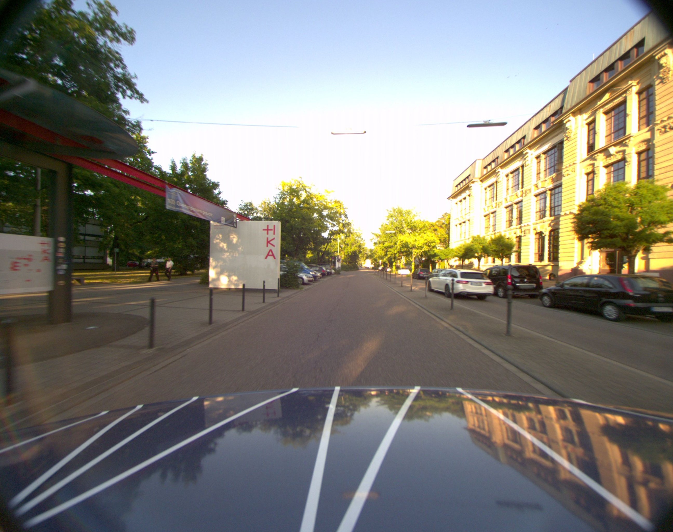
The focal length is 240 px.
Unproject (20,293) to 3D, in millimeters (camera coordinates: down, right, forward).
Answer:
(519, -6654, 4948)

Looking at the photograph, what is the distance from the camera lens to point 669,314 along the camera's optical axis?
658 centimetres

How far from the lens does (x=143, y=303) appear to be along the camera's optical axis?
9.14 meters

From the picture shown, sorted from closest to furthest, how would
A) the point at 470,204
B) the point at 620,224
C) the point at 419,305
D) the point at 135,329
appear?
the point at 135,329 → the point at 419,305 → the point at 620,224 → the point at 470,204

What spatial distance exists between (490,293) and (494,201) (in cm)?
3365

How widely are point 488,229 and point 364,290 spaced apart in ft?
118

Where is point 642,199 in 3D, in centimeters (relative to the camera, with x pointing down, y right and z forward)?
(-353, 1555, 1207)

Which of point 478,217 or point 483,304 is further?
point 478,217

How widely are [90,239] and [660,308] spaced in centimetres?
5938

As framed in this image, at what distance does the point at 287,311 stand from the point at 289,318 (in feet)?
3.61

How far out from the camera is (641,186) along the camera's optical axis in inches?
473

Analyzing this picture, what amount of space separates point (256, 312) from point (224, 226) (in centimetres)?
542

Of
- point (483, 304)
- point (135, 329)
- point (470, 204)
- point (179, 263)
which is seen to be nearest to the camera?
point (135, 329)

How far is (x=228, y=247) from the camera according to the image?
1328 cm

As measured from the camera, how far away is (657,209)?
11829 millimetres

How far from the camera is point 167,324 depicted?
6.46 meters

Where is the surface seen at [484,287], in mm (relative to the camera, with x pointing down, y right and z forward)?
(776, 6059, 9733)

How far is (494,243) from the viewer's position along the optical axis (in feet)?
82.7

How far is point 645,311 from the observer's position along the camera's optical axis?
664 centimetres

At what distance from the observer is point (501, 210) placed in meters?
34.3

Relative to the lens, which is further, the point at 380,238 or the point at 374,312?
the point at 380,238

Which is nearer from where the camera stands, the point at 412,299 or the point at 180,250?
the point at 412,299

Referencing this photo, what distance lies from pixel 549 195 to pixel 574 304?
24.8 meters
